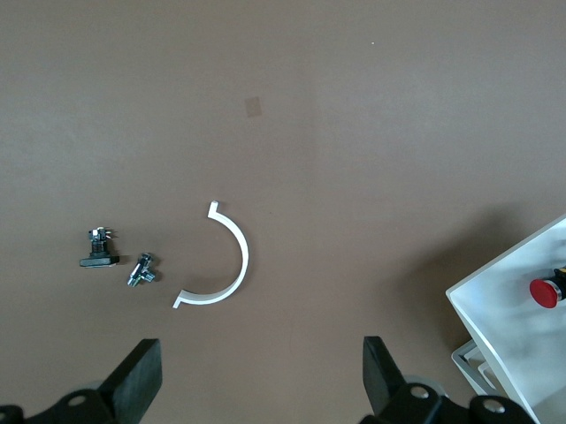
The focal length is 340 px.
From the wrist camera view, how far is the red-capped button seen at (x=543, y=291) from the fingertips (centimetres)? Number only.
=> 44.2
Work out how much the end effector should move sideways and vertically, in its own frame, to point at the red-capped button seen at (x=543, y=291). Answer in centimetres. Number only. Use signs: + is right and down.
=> 34.3, 6.0
